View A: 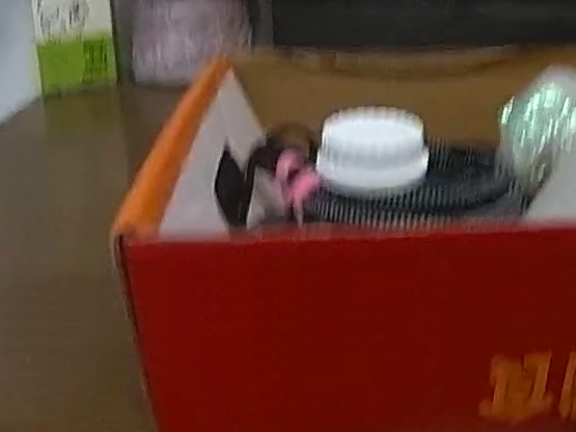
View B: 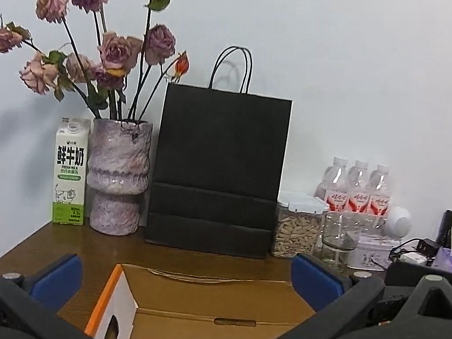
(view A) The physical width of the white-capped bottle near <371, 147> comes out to 4 cm.
